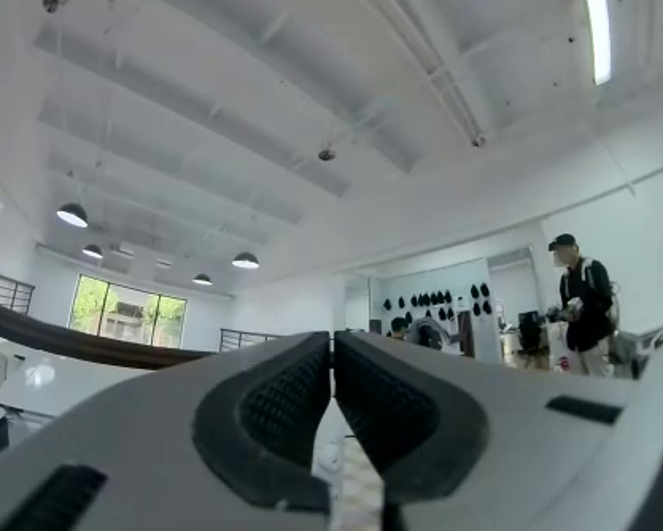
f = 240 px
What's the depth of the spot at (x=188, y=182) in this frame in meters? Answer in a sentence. The depth is 3.74 m.
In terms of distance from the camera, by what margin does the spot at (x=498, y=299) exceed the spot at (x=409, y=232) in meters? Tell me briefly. 1.15 m.
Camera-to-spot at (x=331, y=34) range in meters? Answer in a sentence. The spot at (x=331, y=34) sits about 1.61 m away.
